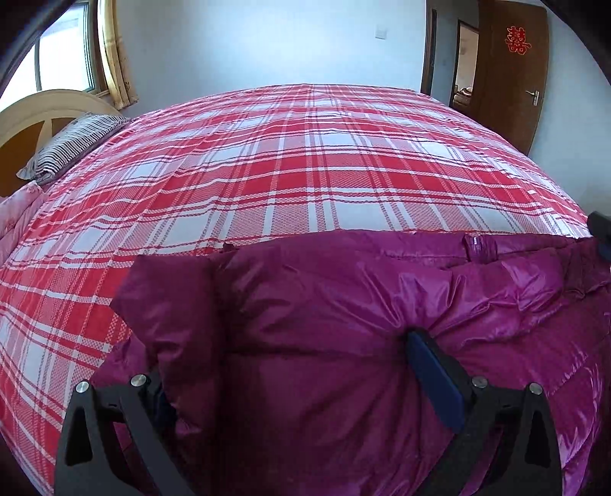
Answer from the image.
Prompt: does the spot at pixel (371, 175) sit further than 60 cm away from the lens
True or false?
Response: False.

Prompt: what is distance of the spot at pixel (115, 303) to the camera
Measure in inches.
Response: About 3 in.

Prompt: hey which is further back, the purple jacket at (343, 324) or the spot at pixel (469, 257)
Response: The spot at pixel (469, 257).

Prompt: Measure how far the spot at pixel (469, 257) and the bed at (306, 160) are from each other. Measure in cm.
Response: About 22 cm.

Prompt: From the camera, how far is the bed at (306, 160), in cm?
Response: About 28 cm.

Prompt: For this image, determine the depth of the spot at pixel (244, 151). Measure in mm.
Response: About 316 mm.

